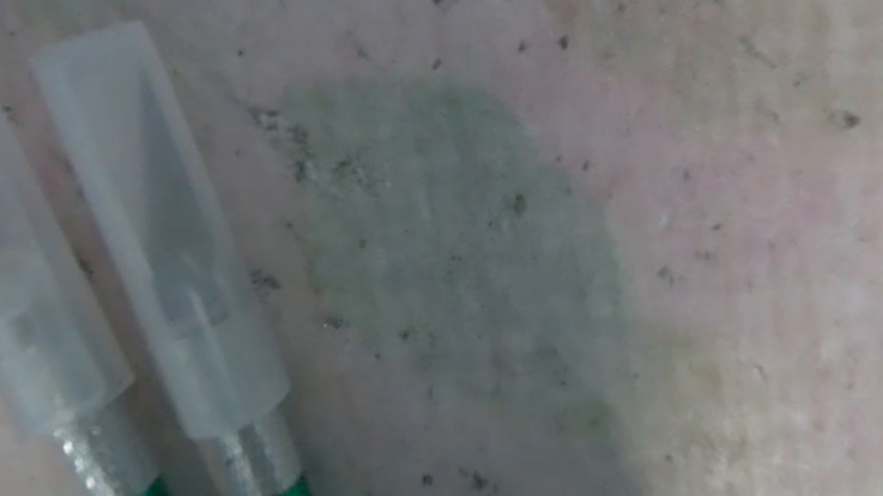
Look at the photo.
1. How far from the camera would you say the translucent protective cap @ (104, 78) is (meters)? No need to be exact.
0.08 meters.
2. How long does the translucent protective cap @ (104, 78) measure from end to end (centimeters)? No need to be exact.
4 centimeters.
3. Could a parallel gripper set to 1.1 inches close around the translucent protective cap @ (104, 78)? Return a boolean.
True
